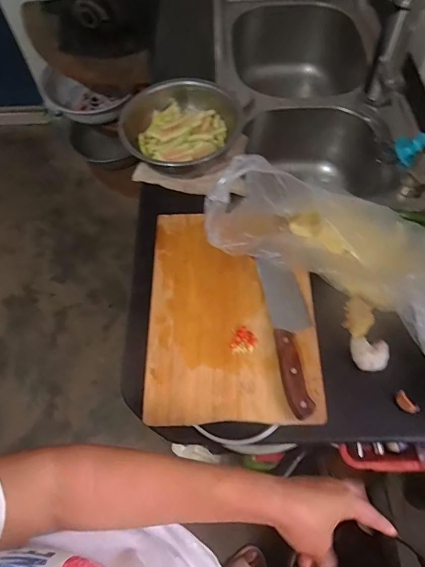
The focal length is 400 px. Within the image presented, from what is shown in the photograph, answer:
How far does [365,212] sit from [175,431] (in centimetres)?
38.4

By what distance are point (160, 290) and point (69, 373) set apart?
3.404 feet

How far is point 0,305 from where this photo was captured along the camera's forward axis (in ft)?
5.108

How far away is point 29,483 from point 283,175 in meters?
0.393

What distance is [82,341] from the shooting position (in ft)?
4.934

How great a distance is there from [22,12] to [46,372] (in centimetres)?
122.4

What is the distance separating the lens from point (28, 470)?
1.035 ft

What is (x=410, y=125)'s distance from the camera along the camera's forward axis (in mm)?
797

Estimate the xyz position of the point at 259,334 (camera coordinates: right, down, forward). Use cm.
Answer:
(6.7, 7.3, 57.8)

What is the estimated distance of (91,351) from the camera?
4.877ft

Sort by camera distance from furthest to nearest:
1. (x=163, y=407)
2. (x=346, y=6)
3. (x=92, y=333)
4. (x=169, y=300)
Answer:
(x=92, y=333) > (x=346, y=6) > (x=169, y=300) > (x=163, y=407)

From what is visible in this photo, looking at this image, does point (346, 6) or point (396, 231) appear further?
point (346, 6)

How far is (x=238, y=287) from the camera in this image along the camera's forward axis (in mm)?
605

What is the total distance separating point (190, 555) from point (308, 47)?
3.909 ft

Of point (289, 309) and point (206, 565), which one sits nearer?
point (206, 565)

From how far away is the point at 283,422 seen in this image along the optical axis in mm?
521

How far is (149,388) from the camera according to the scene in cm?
54.6

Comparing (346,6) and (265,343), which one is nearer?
(265,343)

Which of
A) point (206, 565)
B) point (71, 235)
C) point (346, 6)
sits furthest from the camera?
point (71, 235)

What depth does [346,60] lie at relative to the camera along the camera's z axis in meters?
1.122

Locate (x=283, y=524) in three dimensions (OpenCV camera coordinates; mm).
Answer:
(62, 210, 349)

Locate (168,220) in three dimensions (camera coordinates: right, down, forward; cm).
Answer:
(-7.6, -10.9, 68.6)

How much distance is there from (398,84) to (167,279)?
555mm
